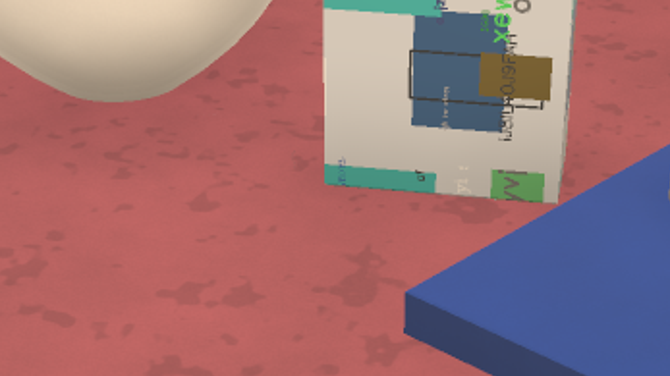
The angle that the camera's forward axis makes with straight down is 63°.
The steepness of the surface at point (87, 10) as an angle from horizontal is 75°.
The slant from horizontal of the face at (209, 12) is 69°.
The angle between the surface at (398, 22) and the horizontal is 90°.
